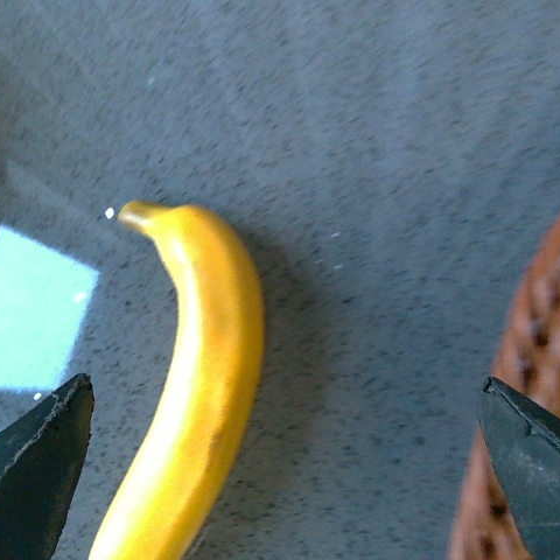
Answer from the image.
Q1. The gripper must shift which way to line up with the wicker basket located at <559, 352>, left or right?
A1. right

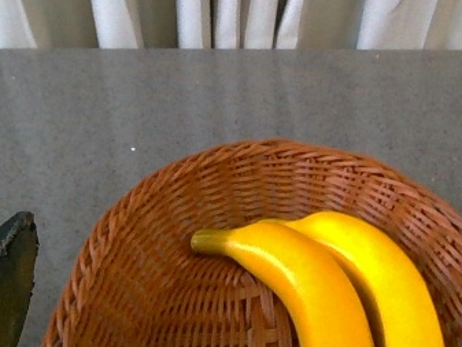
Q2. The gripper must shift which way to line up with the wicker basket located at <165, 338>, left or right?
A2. left

